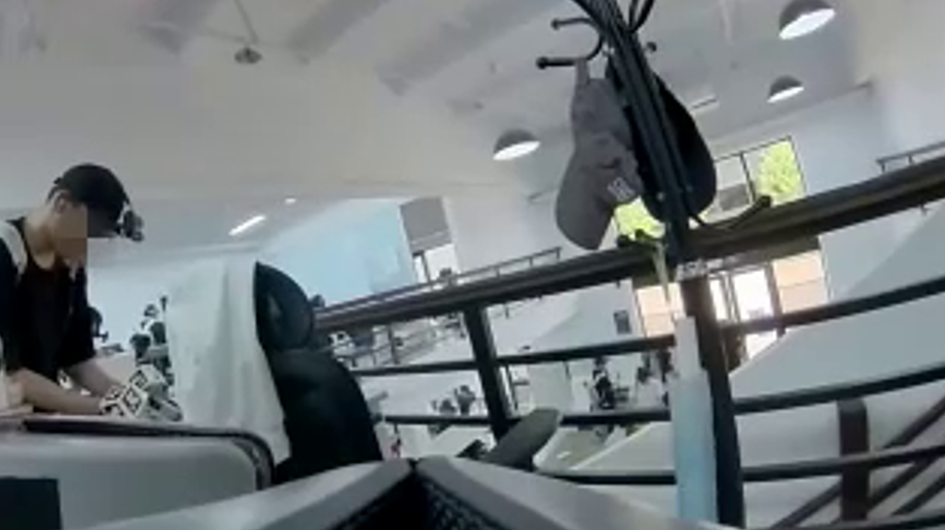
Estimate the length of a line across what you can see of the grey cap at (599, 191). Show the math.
True span ~ 25.2 cm
Edges: (591, 249), (615, 94)
Apparent span = sqrt((615 - 591)**2 + (249 - 94)**2) = 157 px
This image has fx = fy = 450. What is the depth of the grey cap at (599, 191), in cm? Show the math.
Depth = focal length * true span / apparent span = 450 * 25.2 / 157 = 72.2 cm
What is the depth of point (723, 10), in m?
4.27
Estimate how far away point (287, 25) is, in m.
3.88
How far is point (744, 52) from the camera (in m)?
4.89
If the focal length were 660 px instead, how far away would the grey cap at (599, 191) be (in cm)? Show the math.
Depth = focal length * true span / apparent span = 660 * 25.2 / 157 = 105.9 cm
